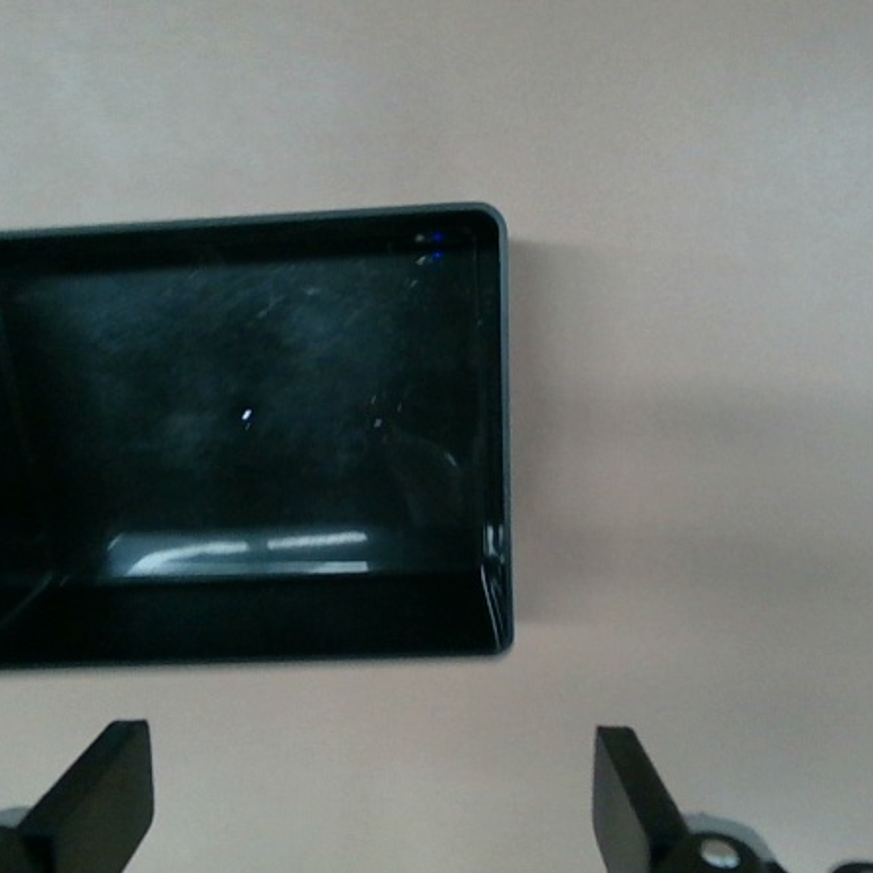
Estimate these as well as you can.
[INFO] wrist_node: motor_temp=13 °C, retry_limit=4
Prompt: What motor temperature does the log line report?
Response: 13 °C

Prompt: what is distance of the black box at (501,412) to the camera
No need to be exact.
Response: 39 cm

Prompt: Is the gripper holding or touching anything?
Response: No, the gripper's fingers are open with nothing between them.

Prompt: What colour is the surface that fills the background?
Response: The surface is a pale pinkish beige.

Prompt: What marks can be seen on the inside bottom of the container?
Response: Faint smudges and scratches

